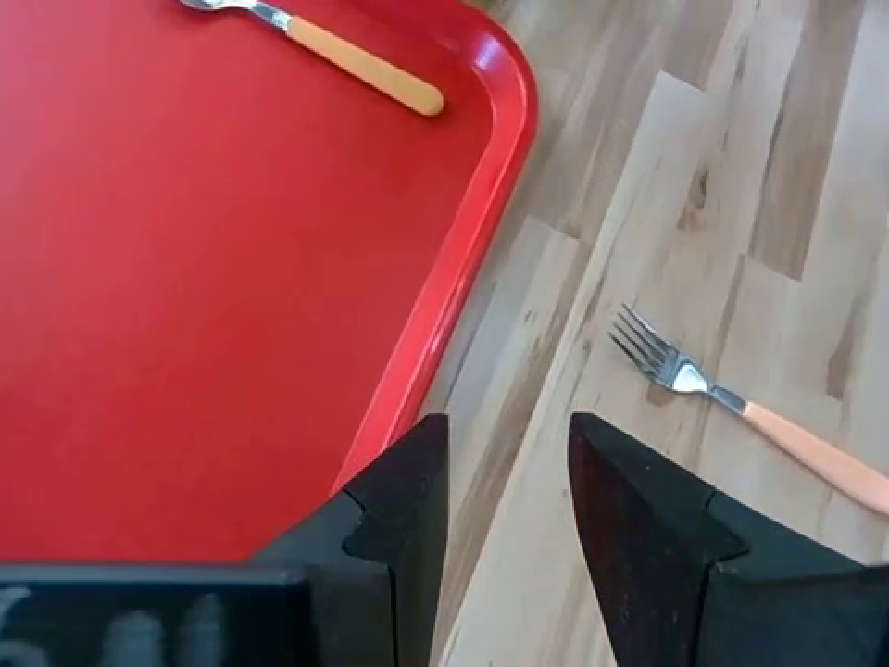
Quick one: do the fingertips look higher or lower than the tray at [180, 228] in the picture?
lower
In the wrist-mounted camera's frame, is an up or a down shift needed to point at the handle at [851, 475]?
down
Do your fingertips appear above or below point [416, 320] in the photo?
below
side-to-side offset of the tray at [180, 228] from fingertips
left 15.5 centimetres
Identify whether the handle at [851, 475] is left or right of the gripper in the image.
right
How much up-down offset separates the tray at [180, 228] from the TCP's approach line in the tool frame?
up 0.4 centimetres
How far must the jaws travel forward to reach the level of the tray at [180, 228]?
20.9 centimetres
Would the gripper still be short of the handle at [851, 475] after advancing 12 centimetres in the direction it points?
yes
